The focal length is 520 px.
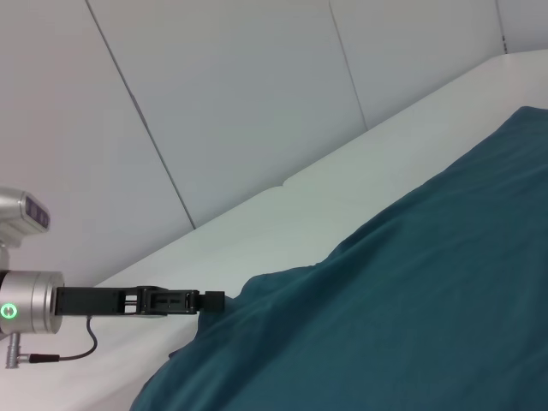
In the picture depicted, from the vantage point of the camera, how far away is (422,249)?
52.1 centimetres

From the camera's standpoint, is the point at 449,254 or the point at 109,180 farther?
the point at 109,180

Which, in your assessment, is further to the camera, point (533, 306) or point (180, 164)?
point (180, 164)

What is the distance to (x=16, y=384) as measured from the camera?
59.7 cm

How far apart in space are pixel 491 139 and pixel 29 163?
63.7 cm

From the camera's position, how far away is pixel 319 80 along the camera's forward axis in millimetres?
927

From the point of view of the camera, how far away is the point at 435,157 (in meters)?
0.740

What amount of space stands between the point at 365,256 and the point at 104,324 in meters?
0.342

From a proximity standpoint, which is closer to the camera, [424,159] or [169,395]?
[169,395]

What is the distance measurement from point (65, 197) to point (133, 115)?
0.157 m

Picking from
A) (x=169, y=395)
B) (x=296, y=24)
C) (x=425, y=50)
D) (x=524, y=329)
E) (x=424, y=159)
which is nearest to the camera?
(x=524, y=329)

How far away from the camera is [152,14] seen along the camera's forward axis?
2.529ft

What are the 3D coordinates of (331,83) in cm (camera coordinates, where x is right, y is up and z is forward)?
(9.6, 22.5, 94.0)

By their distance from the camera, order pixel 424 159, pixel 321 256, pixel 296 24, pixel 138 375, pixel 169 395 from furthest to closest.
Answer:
pixel 296 24 > pixel 424 159 > pixel 321 256 > pixel 138 375 > pixel 169 395

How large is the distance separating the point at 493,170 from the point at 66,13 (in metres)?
0.597

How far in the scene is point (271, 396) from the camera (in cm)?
40.6

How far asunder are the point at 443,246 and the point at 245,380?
23.2cm

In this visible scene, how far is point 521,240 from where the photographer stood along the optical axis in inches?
18.76

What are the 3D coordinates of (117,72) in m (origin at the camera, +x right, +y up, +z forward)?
(-0.236, 0.199, 0.767)

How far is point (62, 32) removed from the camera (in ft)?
2.360

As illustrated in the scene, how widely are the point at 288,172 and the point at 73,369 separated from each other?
1.614 feet

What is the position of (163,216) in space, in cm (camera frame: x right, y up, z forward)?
(-18.8, -1.4, 84.3)

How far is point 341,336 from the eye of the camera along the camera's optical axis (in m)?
0.440
